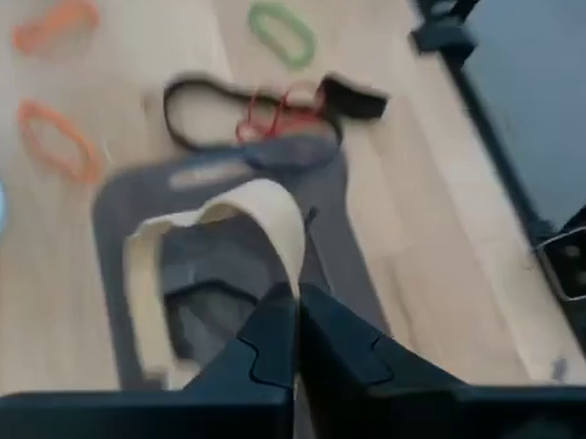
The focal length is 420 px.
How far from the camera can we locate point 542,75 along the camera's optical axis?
159.8 centimetres

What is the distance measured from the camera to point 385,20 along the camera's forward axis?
0.398 meters

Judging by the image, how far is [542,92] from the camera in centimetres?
156.4

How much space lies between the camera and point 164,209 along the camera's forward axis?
0.798 feet

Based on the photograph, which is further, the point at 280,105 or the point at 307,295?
the point at 280,105

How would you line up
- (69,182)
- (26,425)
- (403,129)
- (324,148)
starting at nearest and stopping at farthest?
(26,425)
(324,148)
(69,182)
(403,129)

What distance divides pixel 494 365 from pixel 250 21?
1.089ft

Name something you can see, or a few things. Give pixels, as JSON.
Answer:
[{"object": "wide tan rubber band", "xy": [220, 225]}]

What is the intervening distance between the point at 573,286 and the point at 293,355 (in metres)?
0.296

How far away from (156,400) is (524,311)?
0.327 m

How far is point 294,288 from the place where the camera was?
0.336 feet

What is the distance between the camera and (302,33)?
1.231ft

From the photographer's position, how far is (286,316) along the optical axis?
3.31 inches

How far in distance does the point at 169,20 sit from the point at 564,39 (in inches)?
71.43

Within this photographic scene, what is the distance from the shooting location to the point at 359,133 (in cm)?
34.5

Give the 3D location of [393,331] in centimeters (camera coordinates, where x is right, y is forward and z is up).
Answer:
(6.6, 28.8, -7.5)

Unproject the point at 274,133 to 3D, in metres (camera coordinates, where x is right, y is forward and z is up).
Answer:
(-0.015, 0.331, 0.068)

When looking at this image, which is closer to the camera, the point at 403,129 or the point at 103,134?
the point at 103,134
